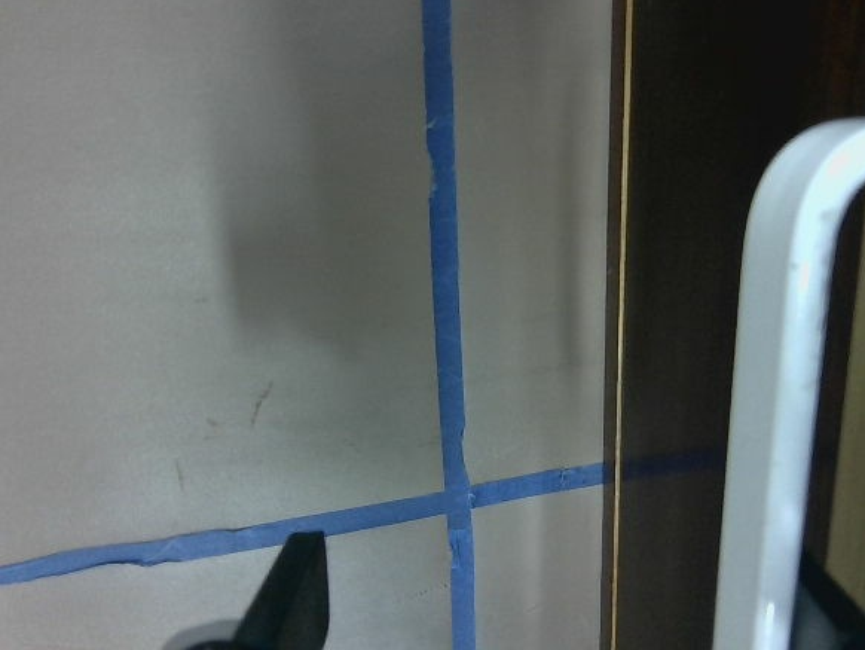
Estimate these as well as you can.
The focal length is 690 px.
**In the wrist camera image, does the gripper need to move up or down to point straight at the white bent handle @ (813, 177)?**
It's up.

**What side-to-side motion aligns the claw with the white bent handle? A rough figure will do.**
Probably 2 inches to the right.

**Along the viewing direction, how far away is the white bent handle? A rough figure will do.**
Depth: 5 inches.

